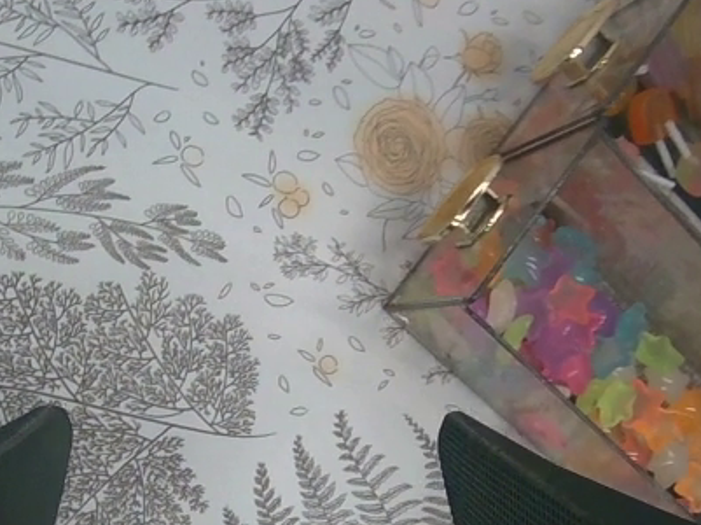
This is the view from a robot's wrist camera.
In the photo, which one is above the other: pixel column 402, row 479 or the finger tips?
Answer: the finger tips
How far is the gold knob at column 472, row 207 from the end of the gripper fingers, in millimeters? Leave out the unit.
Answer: 139
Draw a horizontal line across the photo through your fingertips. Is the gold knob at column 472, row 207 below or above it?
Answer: above
